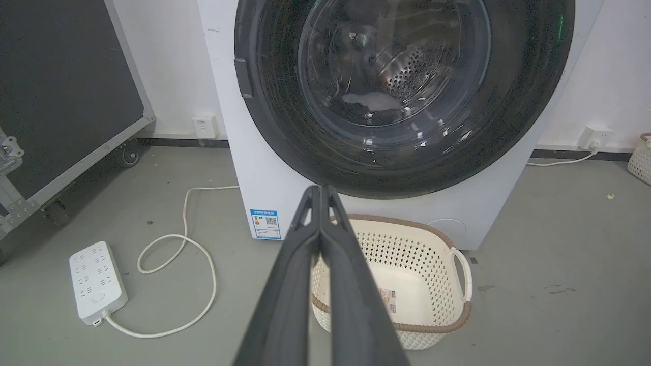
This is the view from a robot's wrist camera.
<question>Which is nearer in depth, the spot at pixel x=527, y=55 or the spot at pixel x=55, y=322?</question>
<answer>spot at pixel x=527, y=55</answer>
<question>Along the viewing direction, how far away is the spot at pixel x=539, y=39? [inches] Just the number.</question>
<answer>13.2</answer>
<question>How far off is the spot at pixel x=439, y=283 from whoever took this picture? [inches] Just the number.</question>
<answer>21.3</answer>
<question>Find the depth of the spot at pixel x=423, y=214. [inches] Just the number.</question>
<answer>23.3</answer>
